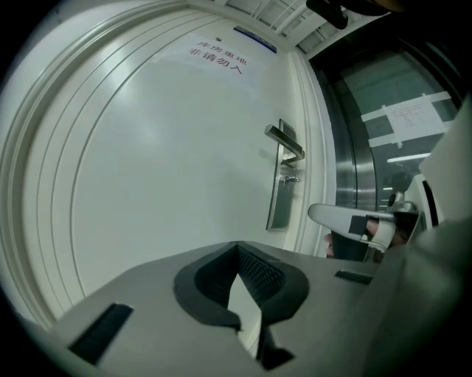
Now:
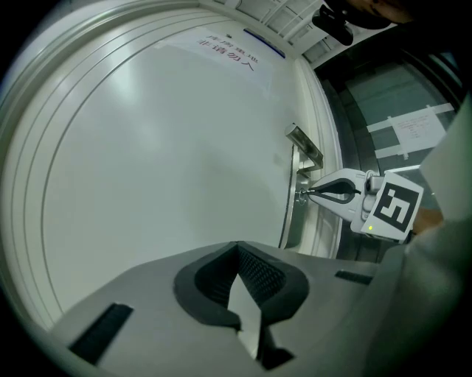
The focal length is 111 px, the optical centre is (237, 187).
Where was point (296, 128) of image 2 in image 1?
[273, 127]
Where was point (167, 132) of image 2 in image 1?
[171, 138]
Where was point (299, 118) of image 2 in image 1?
[287, 113]
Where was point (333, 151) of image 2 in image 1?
[321, 141]
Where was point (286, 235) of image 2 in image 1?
[272, 217]
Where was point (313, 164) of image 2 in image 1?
[296, 156]
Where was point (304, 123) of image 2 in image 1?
[292, 117]
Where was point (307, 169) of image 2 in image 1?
[291, 160]
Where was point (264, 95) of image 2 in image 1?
[251, 96]
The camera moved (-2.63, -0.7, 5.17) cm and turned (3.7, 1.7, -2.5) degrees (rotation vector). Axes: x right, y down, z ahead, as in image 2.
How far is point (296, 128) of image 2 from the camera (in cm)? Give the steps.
In image 1: (273, 127)
Lens distortion: too large to triangulate
Estimated depth ≈ 15.2 cm
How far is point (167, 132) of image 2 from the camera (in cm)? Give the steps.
In image 1: (171, 138)
Lens distortion: too large to triangulate
Estimated depth ≈ 13.2 cm
